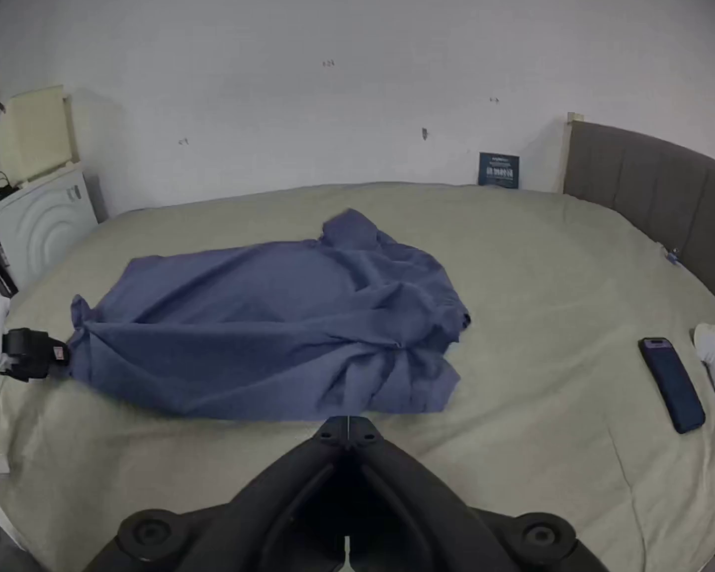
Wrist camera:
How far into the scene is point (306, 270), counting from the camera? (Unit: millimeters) 416 mm
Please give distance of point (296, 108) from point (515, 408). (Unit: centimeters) 108.2 cm
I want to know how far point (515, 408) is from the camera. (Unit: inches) 8.6 in
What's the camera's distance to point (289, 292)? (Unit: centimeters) 37.2 cm
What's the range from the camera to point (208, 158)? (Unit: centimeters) 98.9 cm
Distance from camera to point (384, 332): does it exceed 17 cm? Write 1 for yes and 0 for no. 1
